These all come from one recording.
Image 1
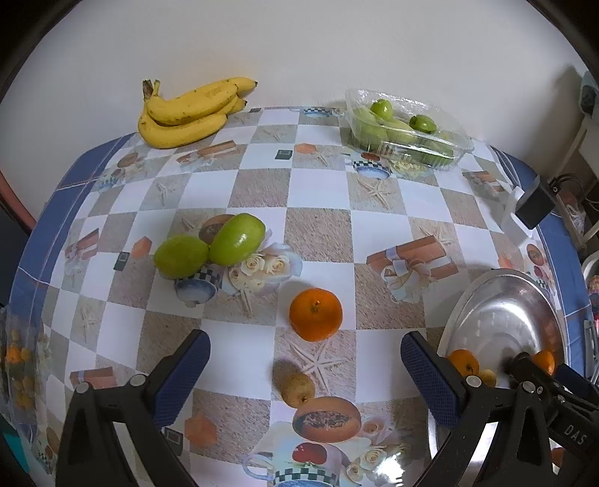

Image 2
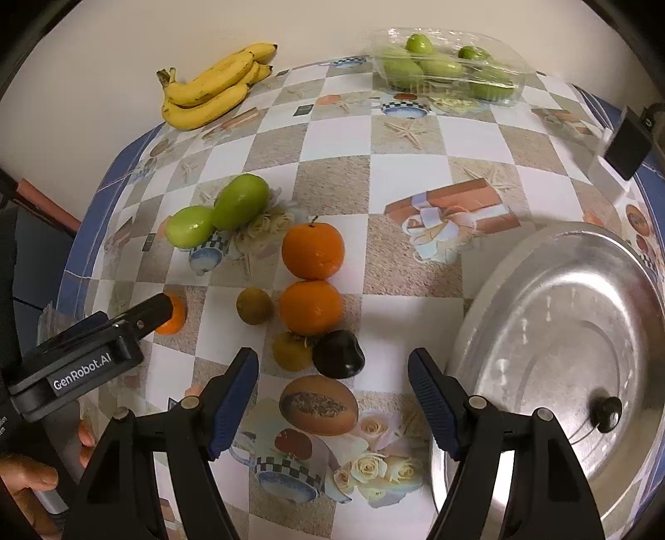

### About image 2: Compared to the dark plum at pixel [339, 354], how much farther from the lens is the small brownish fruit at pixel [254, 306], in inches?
approximately 1.0 in

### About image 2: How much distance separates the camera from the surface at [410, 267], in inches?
approximately 6.3 in

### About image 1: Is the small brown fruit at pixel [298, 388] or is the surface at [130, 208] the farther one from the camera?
the surface at [130, 208]

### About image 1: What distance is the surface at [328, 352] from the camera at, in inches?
approximately 6.7 in

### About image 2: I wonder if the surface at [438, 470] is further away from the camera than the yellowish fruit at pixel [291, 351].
no

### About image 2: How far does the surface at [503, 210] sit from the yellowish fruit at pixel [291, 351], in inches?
approximately 7.0 in

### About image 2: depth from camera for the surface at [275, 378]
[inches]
approximately 6.3 in

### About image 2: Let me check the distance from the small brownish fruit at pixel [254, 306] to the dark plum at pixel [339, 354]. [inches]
approximately 2.5 in

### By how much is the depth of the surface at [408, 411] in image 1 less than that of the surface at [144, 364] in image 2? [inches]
2.0 in

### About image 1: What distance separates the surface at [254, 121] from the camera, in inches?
approximately 12.7 in

